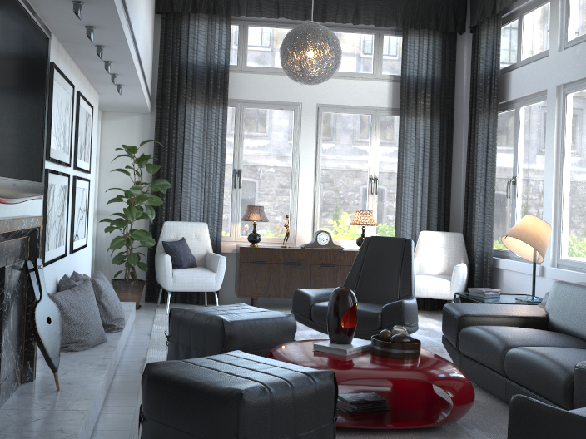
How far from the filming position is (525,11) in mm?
6722

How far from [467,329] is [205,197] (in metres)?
3.54

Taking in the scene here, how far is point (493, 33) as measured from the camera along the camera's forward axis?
23.3ft

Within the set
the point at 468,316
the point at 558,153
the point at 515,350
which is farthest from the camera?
the point at 558,153

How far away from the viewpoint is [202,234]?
23.6ft

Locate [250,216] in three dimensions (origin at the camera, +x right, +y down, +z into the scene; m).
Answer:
(-0.41, -0.03, 7.07)

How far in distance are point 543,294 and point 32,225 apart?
4.44 metres

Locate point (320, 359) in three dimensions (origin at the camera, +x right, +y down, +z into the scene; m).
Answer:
(0.13, 0.66, 3.49)

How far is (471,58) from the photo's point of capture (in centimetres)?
761

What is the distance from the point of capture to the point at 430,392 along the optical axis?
3992mm

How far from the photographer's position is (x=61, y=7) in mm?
3343

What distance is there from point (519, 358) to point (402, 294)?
158 centimetres

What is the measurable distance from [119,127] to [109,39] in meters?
3.39

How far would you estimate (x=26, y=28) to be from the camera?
267 centimetres

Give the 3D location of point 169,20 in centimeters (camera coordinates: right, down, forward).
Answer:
(-123, -198, 722)

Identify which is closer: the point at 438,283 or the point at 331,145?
the point at 438,283

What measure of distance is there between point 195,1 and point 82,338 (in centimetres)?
422

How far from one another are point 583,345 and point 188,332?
2164mm

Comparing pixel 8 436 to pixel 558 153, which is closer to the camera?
pixel 8 436

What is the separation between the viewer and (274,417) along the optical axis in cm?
263

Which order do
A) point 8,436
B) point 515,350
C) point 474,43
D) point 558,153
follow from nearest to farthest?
1. point 8,436
2. point 515,350
3. point 558,153
4. point 474,43

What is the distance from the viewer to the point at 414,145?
7.63 meters
